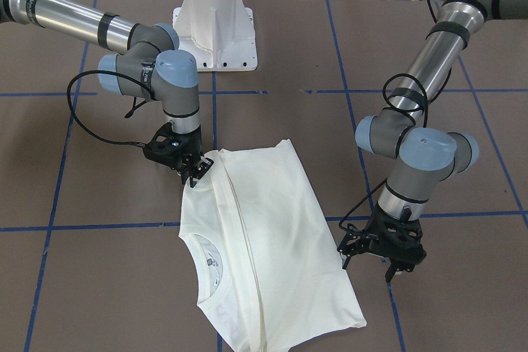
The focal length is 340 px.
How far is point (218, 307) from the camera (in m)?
0.747
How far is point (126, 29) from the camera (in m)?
0.725
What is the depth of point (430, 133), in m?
0.544
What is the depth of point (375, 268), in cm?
80.6
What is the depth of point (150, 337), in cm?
72.4
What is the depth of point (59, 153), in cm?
89.2
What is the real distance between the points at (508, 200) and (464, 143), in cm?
44.6
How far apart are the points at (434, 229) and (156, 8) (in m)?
1.075
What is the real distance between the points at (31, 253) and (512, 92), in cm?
144.0
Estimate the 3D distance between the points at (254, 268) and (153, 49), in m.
0.526
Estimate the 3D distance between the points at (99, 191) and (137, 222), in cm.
13.1
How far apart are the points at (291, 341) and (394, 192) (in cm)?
37.5
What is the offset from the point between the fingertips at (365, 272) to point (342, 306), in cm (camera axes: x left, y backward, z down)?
3.7, -3.9, 8.7
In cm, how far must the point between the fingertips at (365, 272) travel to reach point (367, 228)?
12.3
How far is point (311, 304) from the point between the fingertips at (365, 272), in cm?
13.6
